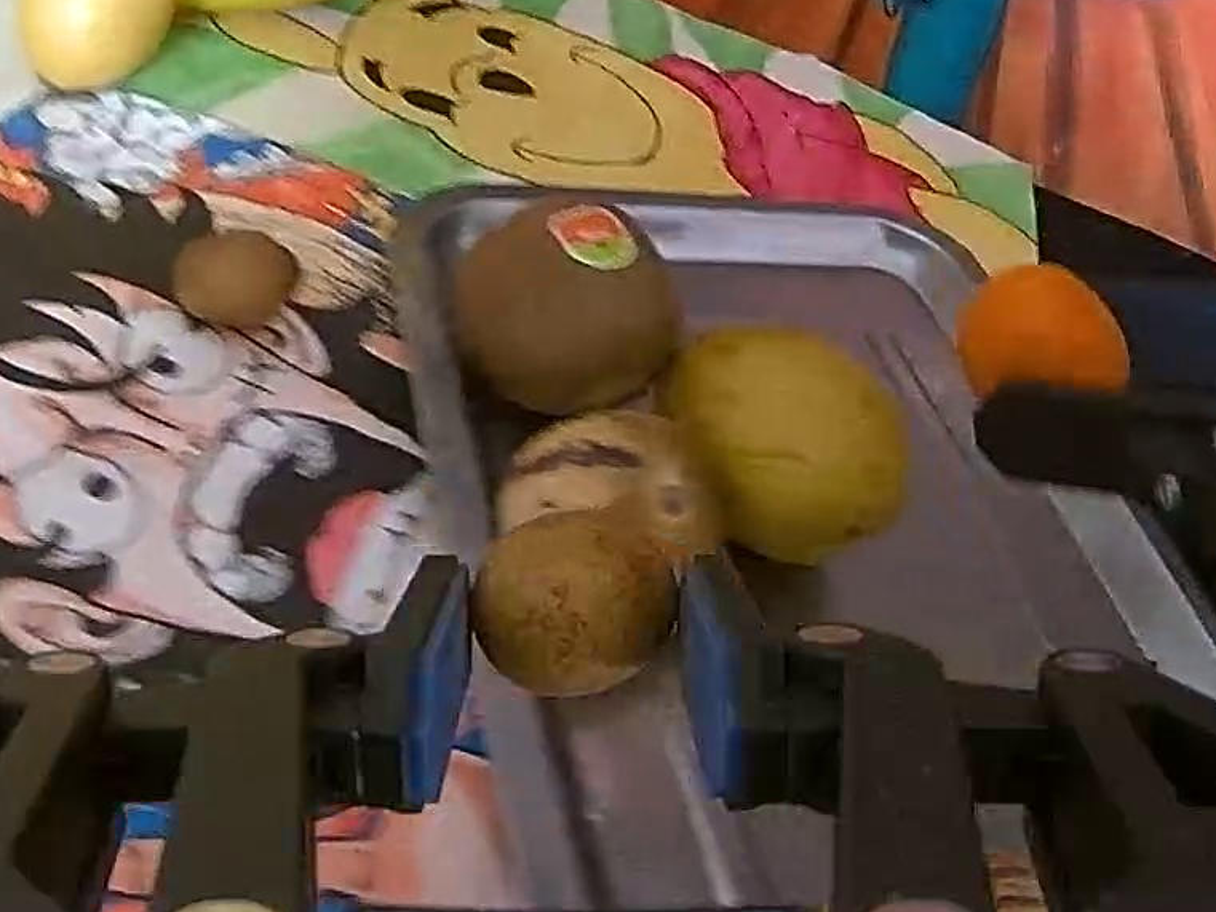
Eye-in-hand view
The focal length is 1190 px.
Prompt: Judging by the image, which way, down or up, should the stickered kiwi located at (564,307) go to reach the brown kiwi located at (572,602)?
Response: down

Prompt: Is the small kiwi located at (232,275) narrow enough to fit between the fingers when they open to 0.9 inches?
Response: no

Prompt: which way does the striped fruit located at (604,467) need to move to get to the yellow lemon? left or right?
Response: right

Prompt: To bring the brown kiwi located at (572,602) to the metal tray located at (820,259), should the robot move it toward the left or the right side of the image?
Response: right

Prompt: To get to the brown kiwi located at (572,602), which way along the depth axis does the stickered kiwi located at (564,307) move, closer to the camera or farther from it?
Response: closer

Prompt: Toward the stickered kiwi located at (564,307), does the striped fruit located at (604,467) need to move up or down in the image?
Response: up

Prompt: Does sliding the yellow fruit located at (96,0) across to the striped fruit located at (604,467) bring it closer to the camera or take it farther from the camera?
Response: closer

